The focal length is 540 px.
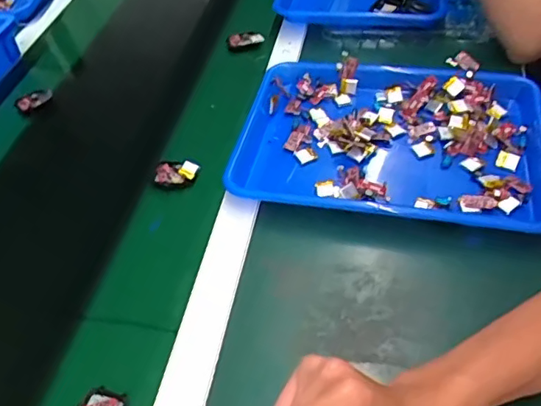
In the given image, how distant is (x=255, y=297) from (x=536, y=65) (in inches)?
18.71

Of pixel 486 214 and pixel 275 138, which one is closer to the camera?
pixel 486 214

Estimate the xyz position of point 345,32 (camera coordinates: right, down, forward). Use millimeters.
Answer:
(108, -245, 775)

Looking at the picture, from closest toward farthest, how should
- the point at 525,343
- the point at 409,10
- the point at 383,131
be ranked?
the point at 525,343
the point at 383,131
the point at 409,10

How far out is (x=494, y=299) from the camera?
19.48 inches

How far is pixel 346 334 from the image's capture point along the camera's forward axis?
0.469 meters

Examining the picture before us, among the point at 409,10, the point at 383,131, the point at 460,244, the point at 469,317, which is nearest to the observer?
the point at 469,317

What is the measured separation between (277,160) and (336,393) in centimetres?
33.1

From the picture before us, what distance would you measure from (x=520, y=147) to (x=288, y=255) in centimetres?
28.3

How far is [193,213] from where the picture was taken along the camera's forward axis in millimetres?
593

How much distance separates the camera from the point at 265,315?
1.561ft

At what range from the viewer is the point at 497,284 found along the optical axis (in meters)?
0.505

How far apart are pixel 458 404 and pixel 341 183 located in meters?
0.266

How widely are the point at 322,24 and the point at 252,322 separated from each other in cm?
47.5

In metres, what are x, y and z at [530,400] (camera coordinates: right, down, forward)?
(0.192, 0.146, 0.405)

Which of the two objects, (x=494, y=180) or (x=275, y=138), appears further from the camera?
(x=275, y=138)

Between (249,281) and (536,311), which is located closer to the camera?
(536,311)

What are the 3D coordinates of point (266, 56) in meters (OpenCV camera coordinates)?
(-0.007, -0.223, 0.821)

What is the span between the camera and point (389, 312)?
47.9 centimetres

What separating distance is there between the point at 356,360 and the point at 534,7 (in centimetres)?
58.9

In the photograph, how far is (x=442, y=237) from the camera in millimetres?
532

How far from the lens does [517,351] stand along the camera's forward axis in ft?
1.270

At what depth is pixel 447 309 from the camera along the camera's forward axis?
486mm
